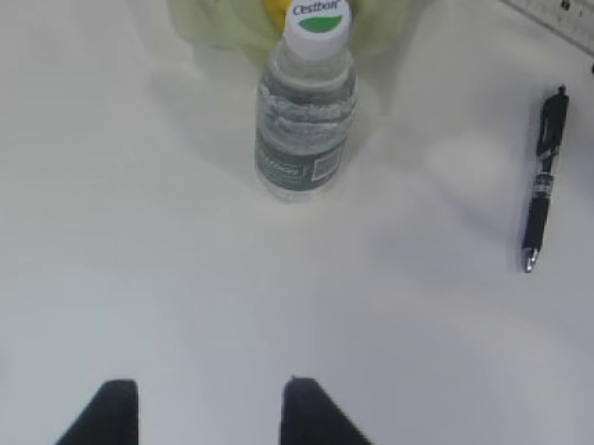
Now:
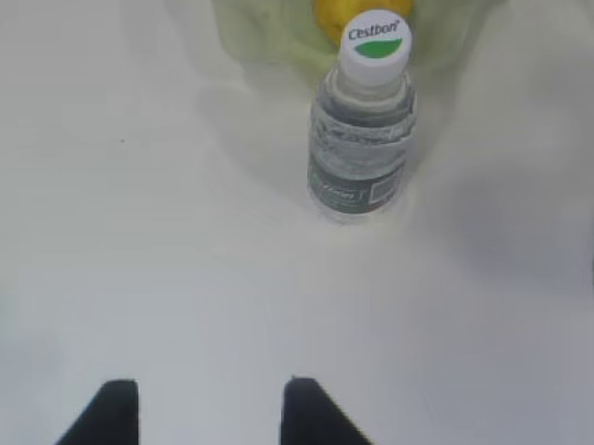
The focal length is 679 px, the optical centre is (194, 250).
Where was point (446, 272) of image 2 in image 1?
[383, 248]
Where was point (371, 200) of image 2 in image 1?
[314, 176]
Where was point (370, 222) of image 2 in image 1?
[314, 199]
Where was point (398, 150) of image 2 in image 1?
[340, 127]
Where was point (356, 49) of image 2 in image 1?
[300, 23]
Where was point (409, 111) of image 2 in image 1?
[350, 92]
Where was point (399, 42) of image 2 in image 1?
[339, 18]
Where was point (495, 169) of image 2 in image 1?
[428, 153]
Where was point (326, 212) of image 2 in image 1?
[272, 190]
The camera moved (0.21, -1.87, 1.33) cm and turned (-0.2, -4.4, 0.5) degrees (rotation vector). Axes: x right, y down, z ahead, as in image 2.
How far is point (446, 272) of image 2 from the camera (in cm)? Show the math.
Same point in image 1: (383, 248)
Lens distortion: small
Corrected for the turn = (383, 248) rotated by (0.2, 4.4, -0.5) degrees = (440, 244)
Disparity in y = 244 − 272 = -28 px
Pixels from centre = 244 − 250 = -6 px
Depth = (focal length × move down − pixels from centre × move ahead) / disparity = (679 × (-1.87) − (-6) × 1.33) / (-28) = (-1269.73 − (-7.98)) / (-28) = -1261.75 / (-28) = 45.1 cm
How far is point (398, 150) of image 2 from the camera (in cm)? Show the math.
Same point in image 1: (340, 127)
Lens distortion: small
Corrected for the turn = (340, 127) rotated by (0.2, 4.4, -0.5) degrees = (395, 121)
Disparity in y = 121 − 150 = -29 px
Pixels from centre = 121 − 250 = -129 px
Depth = (focal length × move down − pixels from centre × move ahead) / disparity = (679 × (-1.87) − (-129) × 1.33) / (-29) = (-1269.73 − (-171.57)) / (-29) = -1098.16 / (-29) = 37.9 cm
